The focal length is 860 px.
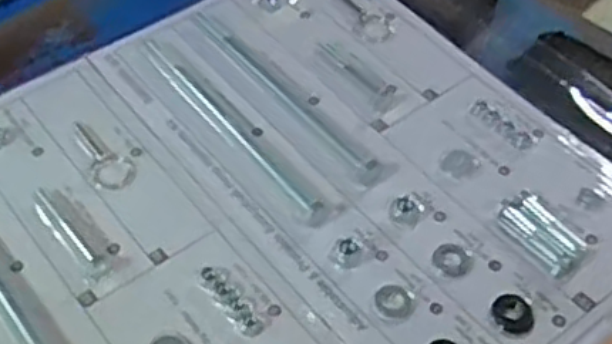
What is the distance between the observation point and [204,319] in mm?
532

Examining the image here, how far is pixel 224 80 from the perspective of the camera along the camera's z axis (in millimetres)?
678

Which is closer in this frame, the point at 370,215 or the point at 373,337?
the point at 373,337

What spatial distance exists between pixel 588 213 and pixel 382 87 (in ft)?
0.602

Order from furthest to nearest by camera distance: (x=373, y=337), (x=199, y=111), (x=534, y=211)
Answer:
(x=199, y=111) → (x=534, y=211) → (x=373, y=337)

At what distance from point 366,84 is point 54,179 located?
24.9cm

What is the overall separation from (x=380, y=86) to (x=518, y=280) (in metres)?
0.198

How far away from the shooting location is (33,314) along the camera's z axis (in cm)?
53.3

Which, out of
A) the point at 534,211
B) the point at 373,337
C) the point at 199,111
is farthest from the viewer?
the point at 199,111

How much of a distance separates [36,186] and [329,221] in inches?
8.19

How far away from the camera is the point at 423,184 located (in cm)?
61.2

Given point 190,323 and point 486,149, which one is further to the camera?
point 486,149

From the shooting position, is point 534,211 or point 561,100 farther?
point 561,100

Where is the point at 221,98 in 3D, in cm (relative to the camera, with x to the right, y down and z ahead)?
(-6.6, -5.7, 66.4)

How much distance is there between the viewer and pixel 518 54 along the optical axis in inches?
28.56

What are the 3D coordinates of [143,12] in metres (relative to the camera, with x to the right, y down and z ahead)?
(-0.153, -0.150, 0.806)

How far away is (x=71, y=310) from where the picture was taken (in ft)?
1.757

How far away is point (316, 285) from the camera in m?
0.555

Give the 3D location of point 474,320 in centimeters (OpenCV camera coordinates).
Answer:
(10.7, 9.4, 54.1)

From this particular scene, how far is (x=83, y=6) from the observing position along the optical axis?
0.784 meters

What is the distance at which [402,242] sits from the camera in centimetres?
58.0

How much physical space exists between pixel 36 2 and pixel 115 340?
0.380 metres

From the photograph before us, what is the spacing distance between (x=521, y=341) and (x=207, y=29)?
36.4 cm
